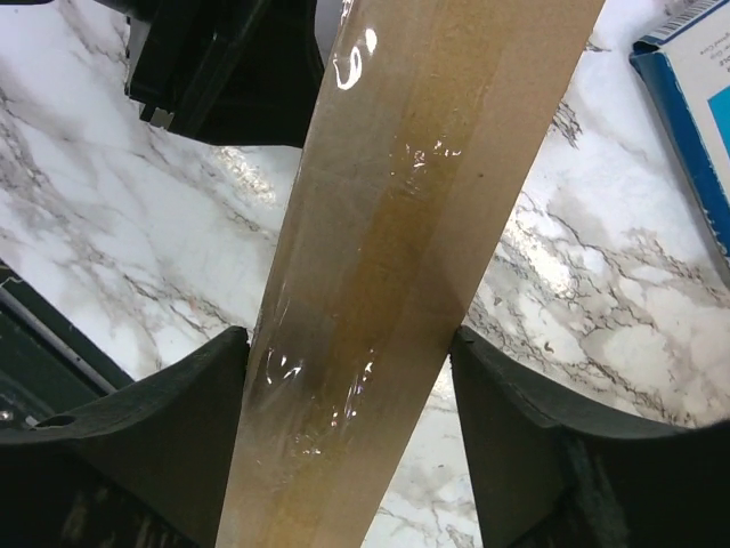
i need the depth for the blue box at (696,115)
A. 507 mm B. 1008 mm C. 129 mm D. 255 mm
Answer: D.
Which of point (435,404) and point (91,23) is at the front, depth-wise?
A. point (435,404) B. point (91,23)
Answer: B.
Could you estimate how far point (511,146) is from the camera?
A. 74 mm B. 412 mm C. 131 mm D. 232 mm
Answer: C.
Report the depth difference of point (505,306) with respect to point (181,490).
A. 52 mm B. 242 mm C. 112 mm
Answer: B.
